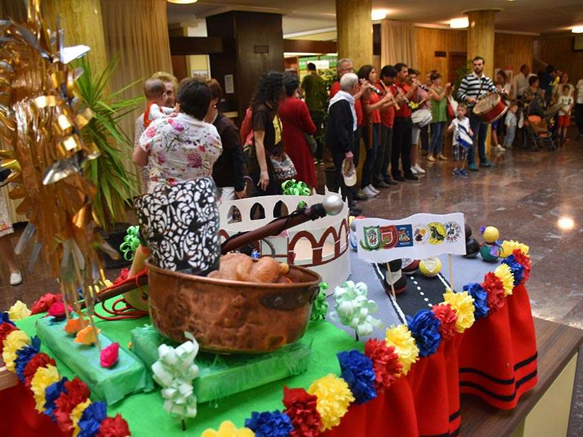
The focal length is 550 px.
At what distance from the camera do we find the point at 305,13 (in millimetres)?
9546

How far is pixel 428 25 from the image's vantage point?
40.5 feet

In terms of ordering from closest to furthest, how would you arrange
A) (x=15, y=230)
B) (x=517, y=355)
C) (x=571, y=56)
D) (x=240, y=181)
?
1. (x=517, y=355)
2. (x=240, y=181)
3. (x=15, y=230)
4. (x=571, y=56)

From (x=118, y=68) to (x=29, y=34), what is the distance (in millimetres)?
6084

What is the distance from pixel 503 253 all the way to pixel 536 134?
8.92 metres

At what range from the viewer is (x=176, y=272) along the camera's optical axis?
1.22 m

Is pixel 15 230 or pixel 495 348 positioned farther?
pixel 15 230

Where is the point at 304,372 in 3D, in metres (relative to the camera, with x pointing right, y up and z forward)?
(0.03, -0.38, 1.34)

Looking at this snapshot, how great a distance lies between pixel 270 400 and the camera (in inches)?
48.8

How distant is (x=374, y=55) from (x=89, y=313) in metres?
10.7

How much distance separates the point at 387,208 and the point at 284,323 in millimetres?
4800

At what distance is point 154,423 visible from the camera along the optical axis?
116cm

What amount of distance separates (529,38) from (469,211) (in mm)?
12231

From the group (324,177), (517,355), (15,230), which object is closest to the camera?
(517,355)

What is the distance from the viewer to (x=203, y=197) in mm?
1358

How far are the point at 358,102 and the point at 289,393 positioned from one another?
4.96 meters

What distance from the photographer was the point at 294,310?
1.19 metres

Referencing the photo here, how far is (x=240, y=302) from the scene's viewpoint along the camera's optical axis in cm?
112

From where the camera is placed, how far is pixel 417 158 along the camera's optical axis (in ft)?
27.4

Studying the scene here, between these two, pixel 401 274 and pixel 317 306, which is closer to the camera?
pixel 317 306

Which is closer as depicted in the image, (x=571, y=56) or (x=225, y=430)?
(x=225, y=430)

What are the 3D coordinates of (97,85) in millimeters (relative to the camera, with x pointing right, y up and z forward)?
(-617, 423, 1729)

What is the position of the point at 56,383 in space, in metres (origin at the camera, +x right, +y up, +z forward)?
(-0.55, -0.38, 1.27)
